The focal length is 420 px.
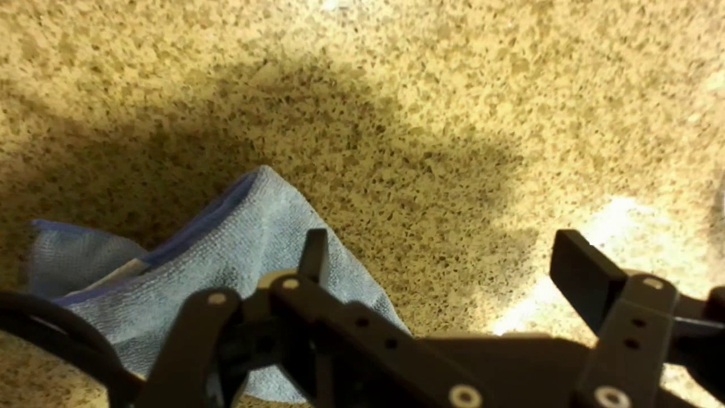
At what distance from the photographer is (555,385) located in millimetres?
82

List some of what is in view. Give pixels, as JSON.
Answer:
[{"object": "cloth", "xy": [226, 255]}]

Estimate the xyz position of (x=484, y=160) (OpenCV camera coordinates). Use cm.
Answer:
(7.0, -2.6, 24.5)

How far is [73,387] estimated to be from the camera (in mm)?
277

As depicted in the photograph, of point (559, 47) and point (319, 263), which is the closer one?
point (319, 263)

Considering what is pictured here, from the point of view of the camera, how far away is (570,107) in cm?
23.8

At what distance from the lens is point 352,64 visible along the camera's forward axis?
222mm

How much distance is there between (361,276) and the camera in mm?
253

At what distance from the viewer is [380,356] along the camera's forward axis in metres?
0.081

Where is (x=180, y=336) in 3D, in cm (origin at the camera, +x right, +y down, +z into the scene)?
(-4.1, 2.9, 9.3)

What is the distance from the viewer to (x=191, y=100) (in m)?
0.223

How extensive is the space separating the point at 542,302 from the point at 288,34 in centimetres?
23.2

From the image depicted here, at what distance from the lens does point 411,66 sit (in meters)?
0.225

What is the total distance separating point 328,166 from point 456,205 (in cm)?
8.1

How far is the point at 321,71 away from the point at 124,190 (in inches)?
5.13

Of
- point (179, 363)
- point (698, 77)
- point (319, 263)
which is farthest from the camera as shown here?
point (698, 77)

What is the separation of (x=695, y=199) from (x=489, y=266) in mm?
136

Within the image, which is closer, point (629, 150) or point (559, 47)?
point (559, 47)
